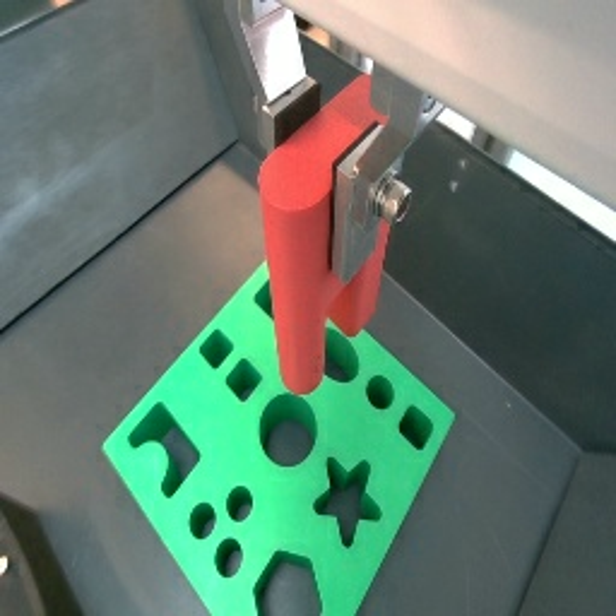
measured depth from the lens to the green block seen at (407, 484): 32.2 centimeters
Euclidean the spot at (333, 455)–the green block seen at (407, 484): 6.6 centimeters
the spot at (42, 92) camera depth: 42.6 centimeters
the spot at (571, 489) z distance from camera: 36.1 centimeters
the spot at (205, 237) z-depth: 50.3 centimeters
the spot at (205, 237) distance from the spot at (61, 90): 20.7 centimeters
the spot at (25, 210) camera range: 43.8 centimeters
